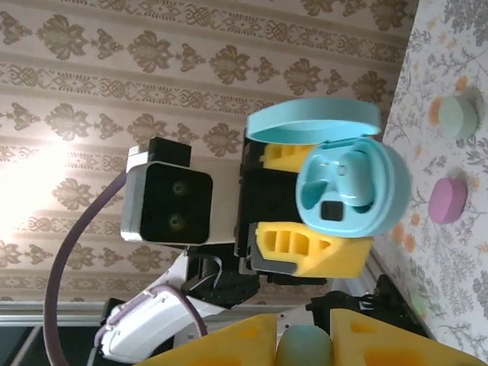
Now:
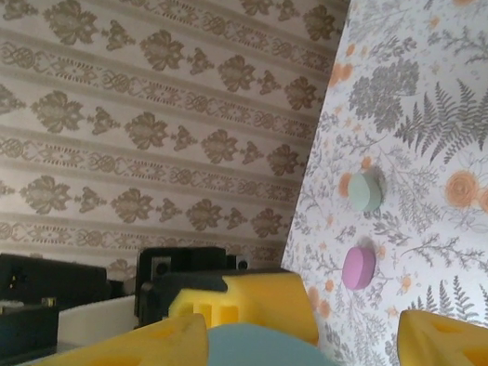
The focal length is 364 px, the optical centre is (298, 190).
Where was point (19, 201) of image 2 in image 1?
[127, 137]
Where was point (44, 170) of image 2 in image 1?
[144, 108]
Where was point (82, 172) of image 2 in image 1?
[175, 109]
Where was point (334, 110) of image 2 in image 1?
[426, 25]
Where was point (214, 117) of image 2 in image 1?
[295, 45]
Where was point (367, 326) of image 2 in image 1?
[454, 262]
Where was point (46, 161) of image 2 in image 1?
[145, 99]
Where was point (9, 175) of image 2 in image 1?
[117, 114]
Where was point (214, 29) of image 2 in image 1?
out of view
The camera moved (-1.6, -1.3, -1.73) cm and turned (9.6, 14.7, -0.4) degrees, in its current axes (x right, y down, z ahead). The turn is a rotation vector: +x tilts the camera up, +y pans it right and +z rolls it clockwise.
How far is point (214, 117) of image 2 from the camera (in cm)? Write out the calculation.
In image 1: (295, 45)
Lens distortion: small
Corrected for the turn = (295, 45) rotated by (-9.6, -14.7, 0.4) degrees = (203, 108)
Disparity in x = 203 − 214 = -11 px
Pixels from centre = 203 − 298 = -95 px
Depth = (focal length × move right − pixels from centre × move ahead) ÷ disparity = (364 × (-1.6) − (-95) × (-1.73)) ÷ (-11) = (-582.4 − 164.35) ÷ (-11) = -746.75 ÷ (-11) = 67.9 cm
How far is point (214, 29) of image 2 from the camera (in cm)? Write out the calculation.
In image 1: out of view, so can't triangulate
Estimated depth ≈ 64.6 cm
